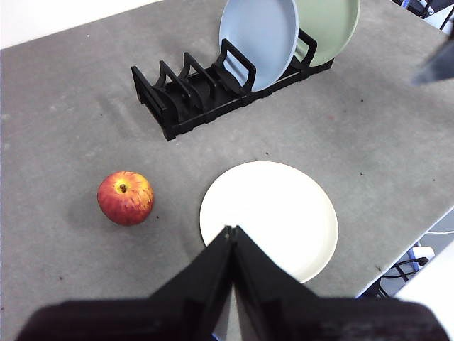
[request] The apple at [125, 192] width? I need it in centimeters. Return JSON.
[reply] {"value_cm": 7.3}
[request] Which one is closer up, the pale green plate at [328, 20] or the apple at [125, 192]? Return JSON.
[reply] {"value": "apple"}
